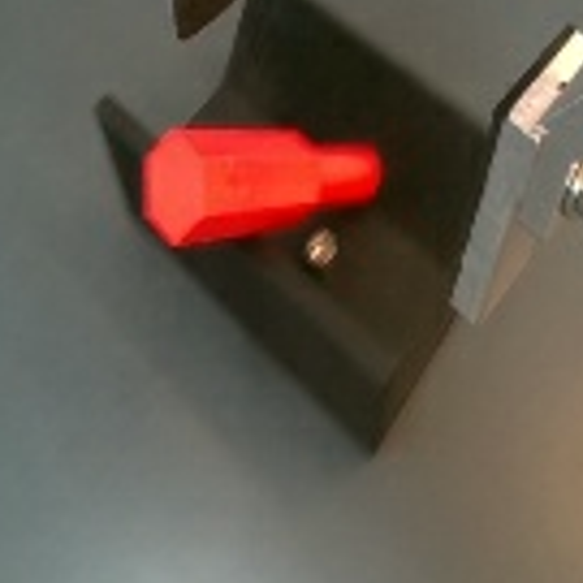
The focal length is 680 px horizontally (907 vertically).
Depth comparison of the spot at pixel <187, 559> and the spot at pixel <364, 23>: the farther is the spot at pixel <364, 23>.
From the lens, the spot at pixel <516, 71> is about 28.9 cm away.
The distance from the camera to the spot at pixel <127, 395> is 24.2 cm.
